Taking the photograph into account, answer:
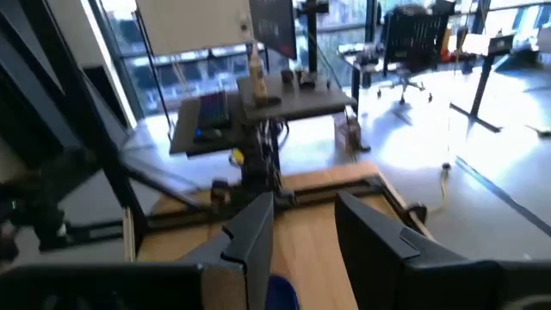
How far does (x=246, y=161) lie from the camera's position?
2.119ft

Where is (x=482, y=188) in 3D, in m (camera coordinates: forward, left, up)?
(2.131, -1.547, -0.256)

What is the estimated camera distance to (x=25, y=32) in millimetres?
2255

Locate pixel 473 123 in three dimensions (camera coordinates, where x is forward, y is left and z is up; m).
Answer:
(2.998, -2.073, 0.338)

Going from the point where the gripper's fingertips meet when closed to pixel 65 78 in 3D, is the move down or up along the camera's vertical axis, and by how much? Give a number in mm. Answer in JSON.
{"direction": "up", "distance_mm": 172}

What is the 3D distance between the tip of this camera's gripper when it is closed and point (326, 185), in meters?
0.816

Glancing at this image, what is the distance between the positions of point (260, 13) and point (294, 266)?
3.599 ft

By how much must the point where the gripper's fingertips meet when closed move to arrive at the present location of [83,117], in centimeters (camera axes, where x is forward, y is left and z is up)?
(49.6, 44.1, 10.0)

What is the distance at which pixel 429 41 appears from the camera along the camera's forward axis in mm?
2181

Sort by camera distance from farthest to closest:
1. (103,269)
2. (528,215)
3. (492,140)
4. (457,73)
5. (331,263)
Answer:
(457,73) → (492,140) → (528,215) → (331,263) → (103,269)

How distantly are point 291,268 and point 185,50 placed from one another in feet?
9.722

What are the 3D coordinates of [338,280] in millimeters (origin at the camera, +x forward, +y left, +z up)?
(638, -132, -287)

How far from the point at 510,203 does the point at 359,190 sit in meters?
1.772

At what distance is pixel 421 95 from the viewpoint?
3798 mm

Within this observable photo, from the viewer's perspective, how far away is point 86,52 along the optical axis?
2957mm

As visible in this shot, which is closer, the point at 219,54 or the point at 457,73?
the point at 219,54

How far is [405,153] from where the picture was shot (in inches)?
103.51

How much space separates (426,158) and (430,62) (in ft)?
2.732

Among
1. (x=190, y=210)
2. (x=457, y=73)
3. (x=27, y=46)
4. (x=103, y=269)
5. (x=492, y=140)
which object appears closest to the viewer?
(x=103, y=269)

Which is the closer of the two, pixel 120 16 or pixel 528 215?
pixel 528 215

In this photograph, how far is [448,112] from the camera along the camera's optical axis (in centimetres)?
327.5

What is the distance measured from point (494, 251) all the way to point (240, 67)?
303.2 centimetres

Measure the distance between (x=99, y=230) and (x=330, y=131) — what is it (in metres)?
2.599

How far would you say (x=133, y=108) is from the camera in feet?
11.725

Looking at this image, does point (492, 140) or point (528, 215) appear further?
point (492, 140)

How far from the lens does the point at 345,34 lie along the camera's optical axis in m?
3.568

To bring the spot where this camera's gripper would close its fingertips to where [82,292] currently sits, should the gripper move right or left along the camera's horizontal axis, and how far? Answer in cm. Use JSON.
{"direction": "left", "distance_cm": 3.6}
